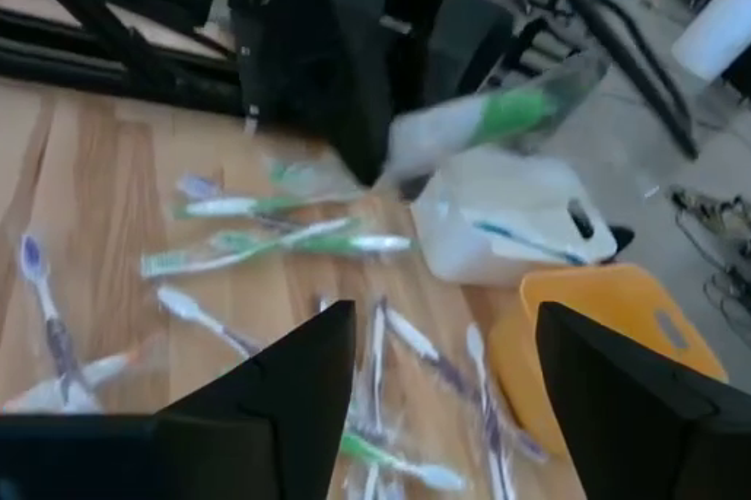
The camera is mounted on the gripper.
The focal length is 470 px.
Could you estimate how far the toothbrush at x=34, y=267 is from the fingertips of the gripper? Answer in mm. 319
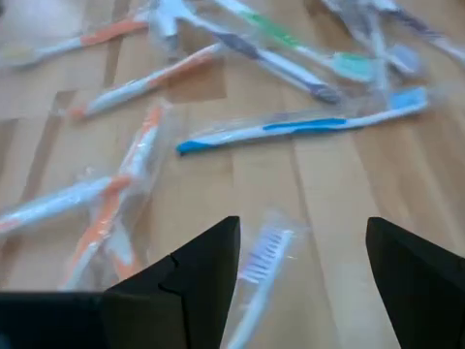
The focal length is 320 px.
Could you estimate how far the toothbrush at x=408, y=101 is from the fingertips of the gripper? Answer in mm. 166
